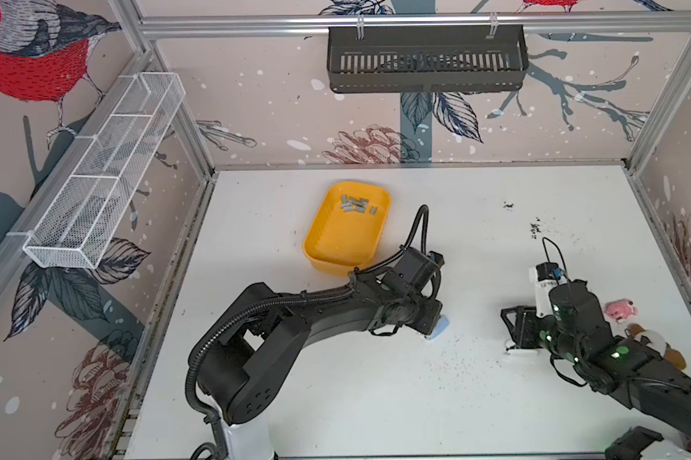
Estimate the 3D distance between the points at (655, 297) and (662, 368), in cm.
45.1
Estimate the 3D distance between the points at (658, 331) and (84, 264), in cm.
103.6
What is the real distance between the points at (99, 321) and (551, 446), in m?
0.868
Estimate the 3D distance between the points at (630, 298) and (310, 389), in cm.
69.3
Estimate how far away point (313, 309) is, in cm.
54.3
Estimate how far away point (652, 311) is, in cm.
94.7
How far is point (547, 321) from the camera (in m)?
0.745
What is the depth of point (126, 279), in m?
0.937
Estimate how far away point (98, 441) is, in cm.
83.7
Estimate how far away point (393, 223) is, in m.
1.124
